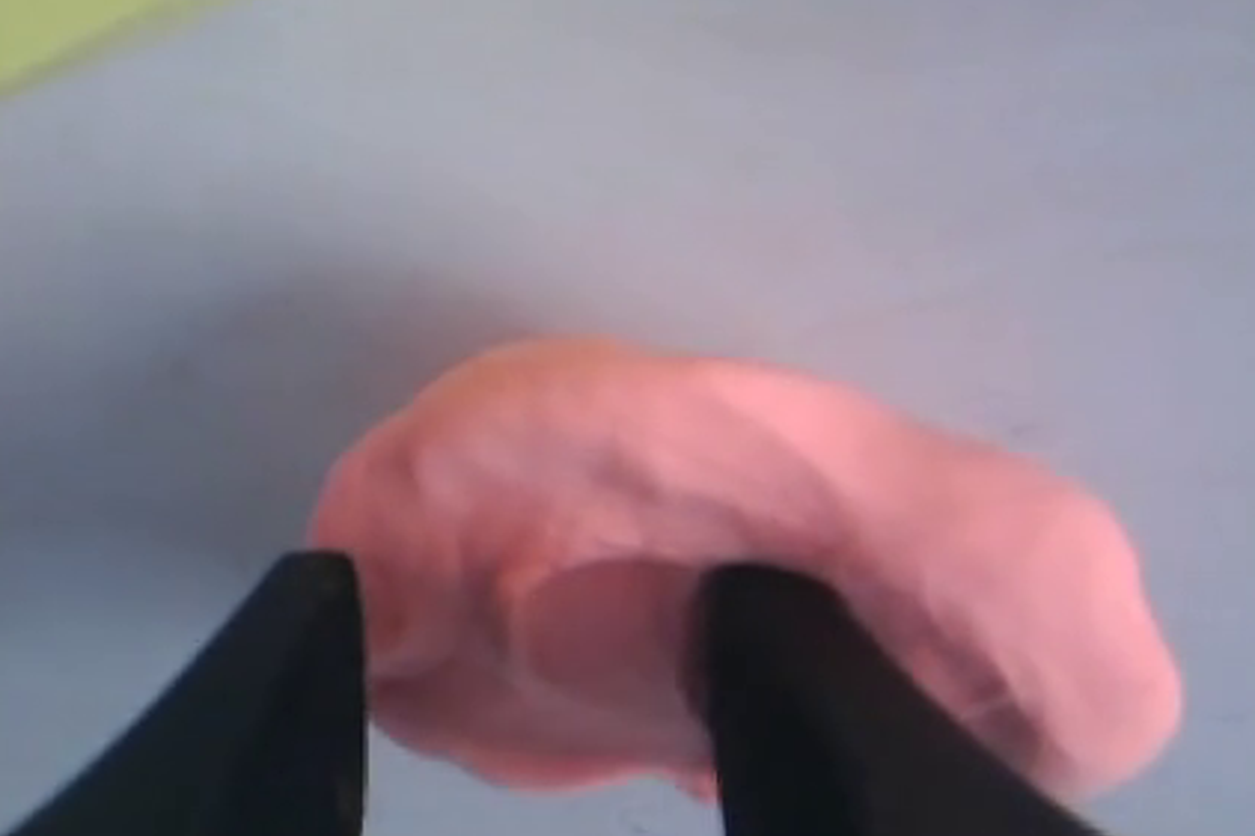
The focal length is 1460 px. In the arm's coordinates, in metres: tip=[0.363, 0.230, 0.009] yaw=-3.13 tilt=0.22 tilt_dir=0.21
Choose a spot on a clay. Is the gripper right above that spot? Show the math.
Clay: pixel (771, 492)
Spot straight below the gripper: (547, 663)
Offset right in the picture: about 0.016 m
Offset up in the picture: about 0.018 m
Picture right, in the arm's axes = (cos(yaw), sin(yaw)) = (cos(-3.13), sin(-3.13)) = (-1.000, -0.012)
Picture up, in the arm's axes = (-sin(yaw), cos(yaw)) = (0.012, -1.000)
Move = offset right * picture right + offset up * picture up = 0.016 * (-1.000, -0.012) + 0.018 * (0.012, -1.000) = (-0.016, -0.018) m
Target = tip + move = (0.363, 0.230) + (-0.016, -0.018) = (0.347, 0.212) m
Length of the move = sqrt((-0.016)^2 + (-0.018)^2) = 0.024 m
Lined up (within 0.02 m)? 0.024 >= 0.02, so no
